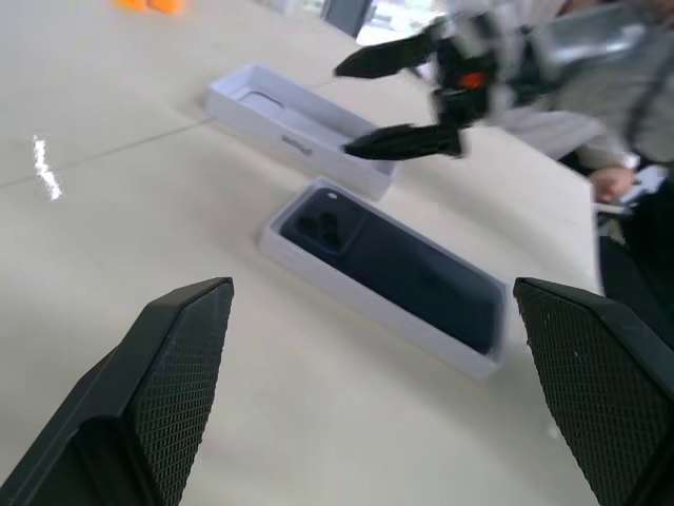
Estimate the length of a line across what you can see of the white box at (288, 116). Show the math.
Physical span ~ 17.8 cm
Edge pixels: (217, 81), (398, 172)
Apparent span = sqrt((398 - 217)**2 + (172 - 81)**2) = 203 px
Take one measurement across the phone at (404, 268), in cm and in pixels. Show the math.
Physical span ~ 15.7 cm
Edge pixels: (298, 209), (498, 322)
Apparent span = sqrt((498 - 298)**2 + (322 - 209)**2) = 230 px
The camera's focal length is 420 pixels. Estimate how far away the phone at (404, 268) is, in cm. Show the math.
Depth = focal length * physical span / apparent span = 420 * 15.7 / 230 = 28.7 cm
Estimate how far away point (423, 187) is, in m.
0.40
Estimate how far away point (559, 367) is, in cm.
8.3
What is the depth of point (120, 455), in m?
0.06
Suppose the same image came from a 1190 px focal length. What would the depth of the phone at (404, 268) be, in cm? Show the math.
Depth = focal length * physical span / apparent span = 1190 * 15.7 / 230 = 81.2 cm
